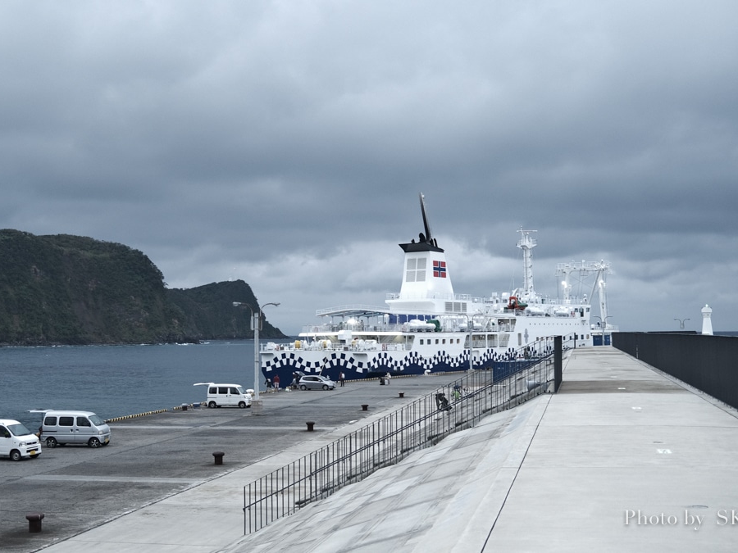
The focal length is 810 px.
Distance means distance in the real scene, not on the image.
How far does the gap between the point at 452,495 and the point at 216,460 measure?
17.7m

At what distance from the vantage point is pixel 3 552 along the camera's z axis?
59.5 feet

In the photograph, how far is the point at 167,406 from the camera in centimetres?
7553

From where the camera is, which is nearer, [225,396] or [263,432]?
[263,432]

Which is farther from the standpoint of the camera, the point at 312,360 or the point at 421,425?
the point at 312,360

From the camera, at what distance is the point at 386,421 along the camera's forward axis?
40403mm

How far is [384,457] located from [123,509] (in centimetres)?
765

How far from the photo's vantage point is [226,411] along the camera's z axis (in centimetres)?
5048

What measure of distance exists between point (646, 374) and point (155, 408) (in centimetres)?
4877

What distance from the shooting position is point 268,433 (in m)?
38.9

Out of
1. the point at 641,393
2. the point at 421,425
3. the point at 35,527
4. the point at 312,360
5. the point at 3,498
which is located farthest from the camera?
the point at 312,360

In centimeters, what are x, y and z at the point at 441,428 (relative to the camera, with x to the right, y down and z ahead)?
(245, 514, 2767)

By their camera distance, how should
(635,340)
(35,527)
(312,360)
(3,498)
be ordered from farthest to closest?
(312,360) > (635,340) > (3,498) > (35,527)

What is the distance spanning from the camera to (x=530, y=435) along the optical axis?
60.6 ft

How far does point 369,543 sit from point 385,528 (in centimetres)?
99

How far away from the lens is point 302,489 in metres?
24.6

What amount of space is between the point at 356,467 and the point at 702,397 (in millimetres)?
11574

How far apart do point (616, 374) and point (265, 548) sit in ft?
87.2

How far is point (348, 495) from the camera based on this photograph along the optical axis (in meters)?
20.3

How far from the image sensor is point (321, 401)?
56.6m

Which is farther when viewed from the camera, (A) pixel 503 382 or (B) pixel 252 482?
(A) pixel 503 382

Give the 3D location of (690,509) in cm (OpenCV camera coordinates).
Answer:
(438, 318, 1125)

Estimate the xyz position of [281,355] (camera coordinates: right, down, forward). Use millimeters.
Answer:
(-8460, 7710, 78487)
